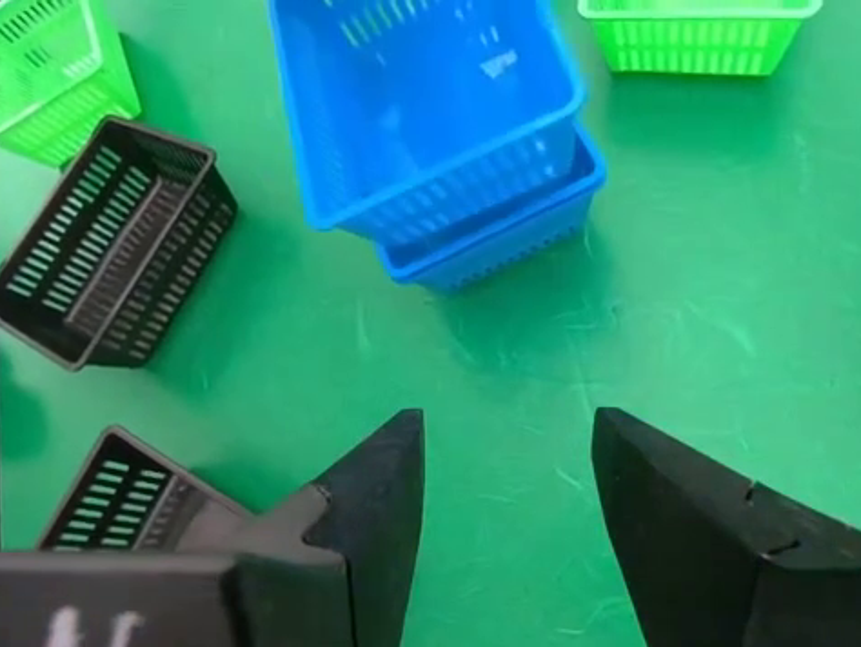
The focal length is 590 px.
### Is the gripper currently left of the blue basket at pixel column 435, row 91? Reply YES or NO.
NO

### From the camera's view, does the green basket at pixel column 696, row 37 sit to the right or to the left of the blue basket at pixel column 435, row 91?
right

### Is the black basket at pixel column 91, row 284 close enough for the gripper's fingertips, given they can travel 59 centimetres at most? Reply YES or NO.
YES

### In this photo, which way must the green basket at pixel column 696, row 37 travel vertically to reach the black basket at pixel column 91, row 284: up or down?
down

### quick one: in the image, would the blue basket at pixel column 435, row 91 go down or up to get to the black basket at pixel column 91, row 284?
down

